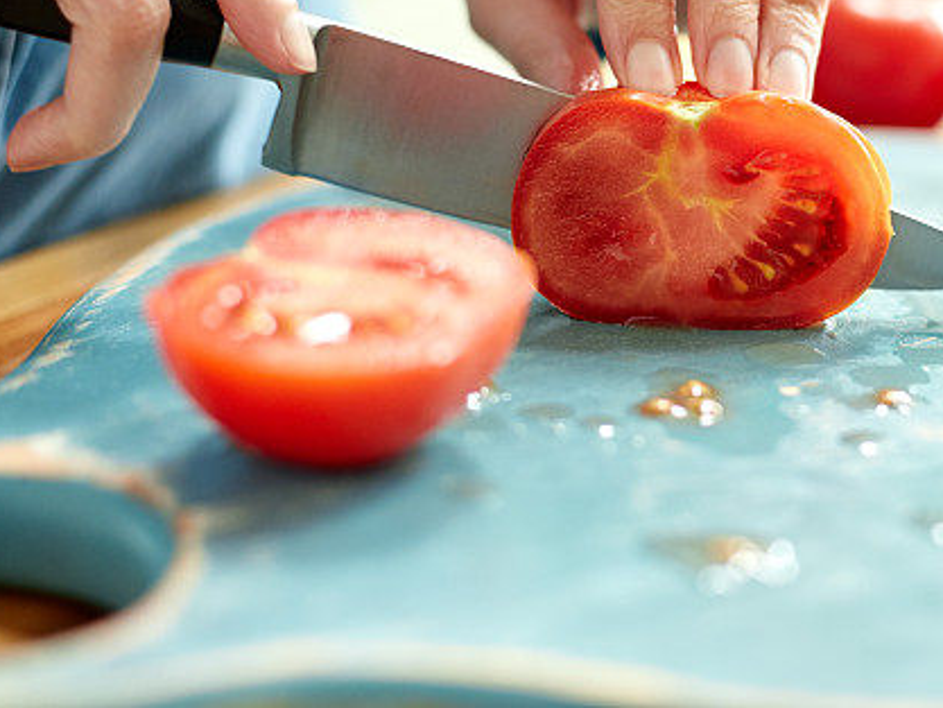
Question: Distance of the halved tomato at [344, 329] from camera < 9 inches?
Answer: no

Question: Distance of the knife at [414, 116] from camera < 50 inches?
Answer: yes

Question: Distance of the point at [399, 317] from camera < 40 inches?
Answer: yes

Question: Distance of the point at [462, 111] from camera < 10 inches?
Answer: no

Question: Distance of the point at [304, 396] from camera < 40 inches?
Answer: yes

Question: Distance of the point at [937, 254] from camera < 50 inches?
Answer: yes

